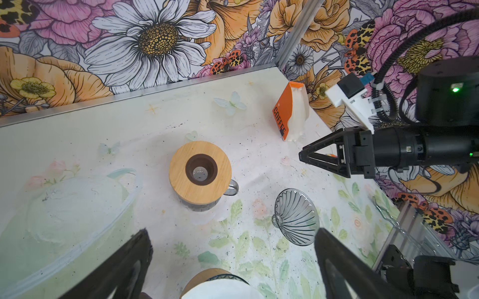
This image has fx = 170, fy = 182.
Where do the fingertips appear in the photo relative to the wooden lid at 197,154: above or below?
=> below
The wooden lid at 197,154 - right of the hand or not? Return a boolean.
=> false
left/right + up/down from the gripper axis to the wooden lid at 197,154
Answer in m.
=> left: 0.070 m and down: 0.081 m
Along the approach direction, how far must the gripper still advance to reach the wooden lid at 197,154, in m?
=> 0.233 m
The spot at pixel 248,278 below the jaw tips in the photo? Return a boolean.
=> true
